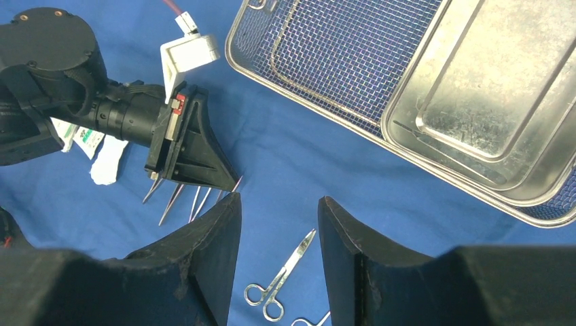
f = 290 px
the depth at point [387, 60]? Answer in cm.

32 centimetres

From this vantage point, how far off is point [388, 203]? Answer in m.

0.33 metres

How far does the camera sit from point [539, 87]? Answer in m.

0.28 metres

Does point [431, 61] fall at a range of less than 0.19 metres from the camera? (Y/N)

N

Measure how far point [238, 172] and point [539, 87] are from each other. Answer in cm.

33 centimetres

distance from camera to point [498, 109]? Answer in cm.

29 centimetres

